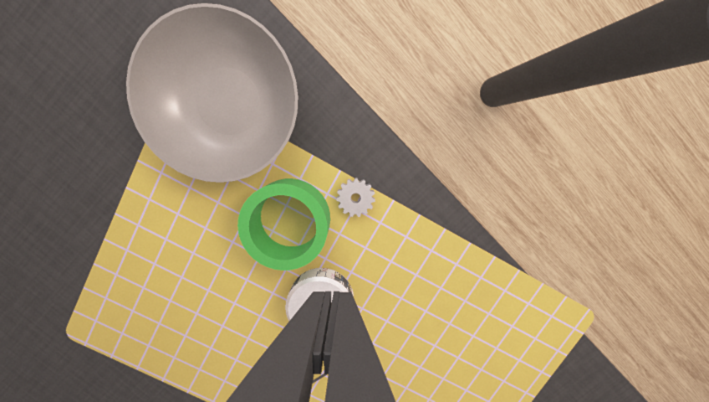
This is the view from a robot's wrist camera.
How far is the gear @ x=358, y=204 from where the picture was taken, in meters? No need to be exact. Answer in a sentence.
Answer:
Measured from the camera, the gear @ x=358, y=204 is 0.39 m away.
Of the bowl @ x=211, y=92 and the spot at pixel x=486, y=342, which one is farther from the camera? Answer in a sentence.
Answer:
Of the two, the spot at pixel x=486, y=342 and the bowl @ x=211, y=92, the farther is the spot at pixel x=486, y=342.
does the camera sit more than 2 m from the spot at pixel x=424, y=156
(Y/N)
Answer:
N
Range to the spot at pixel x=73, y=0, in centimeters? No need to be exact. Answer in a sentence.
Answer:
From the lens, the spot at pixel x=73, y=0 is about 36 cm away.
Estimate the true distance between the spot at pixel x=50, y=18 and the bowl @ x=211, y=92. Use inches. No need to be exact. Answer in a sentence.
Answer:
distance from the spot at pixel x=50, y=18 to the bowl @ x=211, y=92 is roughly 8 in
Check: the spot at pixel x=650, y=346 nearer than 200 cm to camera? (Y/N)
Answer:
Y
